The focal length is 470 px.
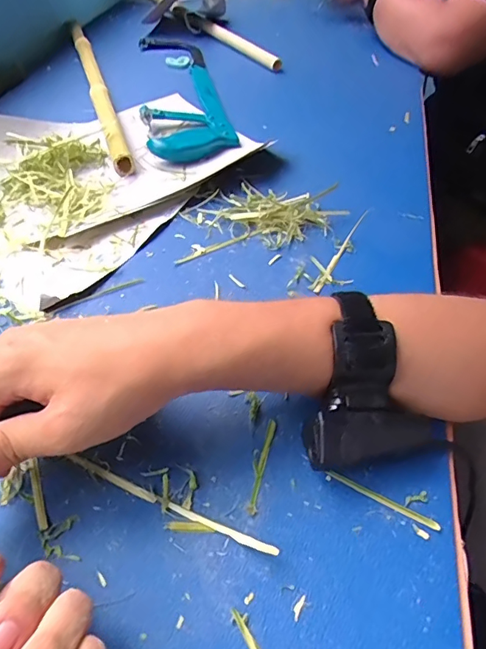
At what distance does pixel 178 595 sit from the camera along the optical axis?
0.793 ft

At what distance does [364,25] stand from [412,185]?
48.2 centimetres

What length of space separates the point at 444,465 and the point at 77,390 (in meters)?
0.229

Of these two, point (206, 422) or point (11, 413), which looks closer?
point (11, 413)

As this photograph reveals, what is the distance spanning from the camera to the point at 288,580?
0.816 feet

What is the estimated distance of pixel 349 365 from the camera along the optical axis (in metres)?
0.268

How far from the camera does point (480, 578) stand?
109.6 cm

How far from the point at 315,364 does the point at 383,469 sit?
0.285ft

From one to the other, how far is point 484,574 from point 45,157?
1.250 m

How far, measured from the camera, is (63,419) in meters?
0.221

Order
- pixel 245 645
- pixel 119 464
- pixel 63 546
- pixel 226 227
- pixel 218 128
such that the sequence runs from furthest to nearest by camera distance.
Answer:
pixel 218 128
pixel 226 227
pixel 119 464
pixel 63 546
pixel 245 645

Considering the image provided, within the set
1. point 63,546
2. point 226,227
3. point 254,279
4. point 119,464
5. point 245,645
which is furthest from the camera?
point 226,227

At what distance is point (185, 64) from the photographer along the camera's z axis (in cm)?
72.0

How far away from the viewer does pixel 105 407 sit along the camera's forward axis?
0.749 feet

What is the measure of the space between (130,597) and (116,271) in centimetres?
26.1

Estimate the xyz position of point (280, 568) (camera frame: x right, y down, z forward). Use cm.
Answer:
(2.0, 13.2, 25.2)

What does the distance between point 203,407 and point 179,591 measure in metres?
0.116

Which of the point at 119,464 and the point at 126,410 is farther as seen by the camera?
the point at 119,464

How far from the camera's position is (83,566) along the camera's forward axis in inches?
9.77

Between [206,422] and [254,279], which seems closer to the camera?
[206,422]

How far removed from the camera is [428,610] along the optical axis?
0.242 m

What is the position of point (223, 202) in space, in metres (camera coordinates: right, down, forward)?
(-0.020, -0.127, 0.491)

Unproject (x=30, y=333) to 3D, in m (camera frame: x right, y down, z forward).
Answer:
(-0.110, 0.005, 0.240)
